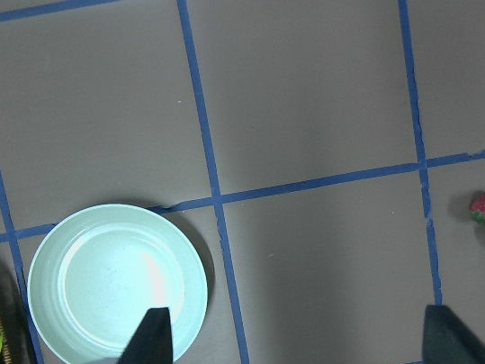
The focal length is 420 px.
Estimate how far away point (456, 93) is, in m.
0.46
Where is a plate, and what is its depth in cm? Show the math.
Location: (113, 261)
Opposite edges: (28, 290), (206, 277)
Size in the image = sqrt((206 - 28)^2 + (290 - 277)^2) = 178 px
True size ≈ 18.7 cm
Depth = focal length * true size / size in the image = 420 * 18.7 / 178 = 44.1 cm
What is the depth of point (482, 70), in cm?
46.1
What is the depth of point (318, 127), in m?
0.46
